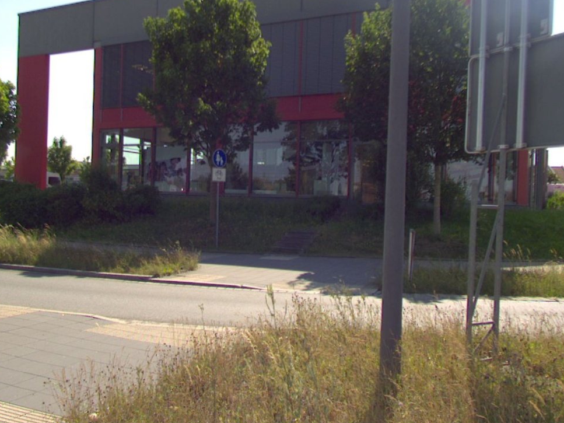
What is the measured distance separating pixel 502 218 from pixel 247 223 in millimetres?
16567

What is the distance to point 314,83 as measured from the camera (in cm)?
2634

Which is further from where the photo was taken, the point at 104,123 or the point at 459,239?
the point at 104,123

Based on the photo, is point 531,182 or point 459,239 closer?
point 459,239

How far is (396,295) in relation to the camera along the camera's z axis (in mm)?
11164

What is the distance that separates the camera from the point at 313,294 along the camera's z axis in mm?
10941

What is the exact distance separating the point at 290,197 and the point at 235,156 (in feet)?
21.9

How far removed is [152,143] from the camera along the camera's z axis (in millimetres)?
37033

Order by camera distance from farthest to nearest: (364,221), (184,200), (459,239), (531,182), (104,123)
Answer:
1. (104,123)
2. (531,182)
3. (184,200)
4. (364,221)
5. (459,239)

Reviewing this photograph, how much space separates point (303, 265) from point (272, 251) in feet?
9.45

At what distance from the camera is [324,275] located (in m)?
13.6

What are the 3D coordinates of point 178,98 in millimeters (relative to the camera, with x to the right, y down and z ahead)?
(-3636, -3839, 20102)

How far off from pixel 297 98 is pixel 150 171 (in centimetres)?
866

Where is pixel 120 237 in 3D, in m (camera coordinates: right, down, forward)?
(-5.95, 0.95, 20.89)

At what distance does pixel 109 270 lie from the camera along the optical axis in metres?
12.9

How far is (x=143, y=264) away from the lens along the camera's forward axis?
12.9 meters

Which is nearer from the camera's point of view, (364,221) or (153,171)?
(364,221)

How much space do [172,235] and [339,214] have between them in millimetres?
6813

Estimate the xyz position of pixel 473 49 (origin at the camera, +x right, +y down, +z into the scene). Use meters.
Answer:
(1.82, -1.51, 5.81)

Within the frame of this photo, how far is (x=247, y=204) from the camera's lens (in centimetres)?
2542

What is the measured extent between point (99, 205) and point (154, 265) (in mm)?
10362

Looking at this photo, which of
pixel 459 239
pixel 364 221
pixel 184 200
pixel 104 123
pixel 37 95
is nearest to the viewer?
pixel 459 239

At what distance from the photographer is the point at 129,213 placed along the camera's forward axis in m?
24.1
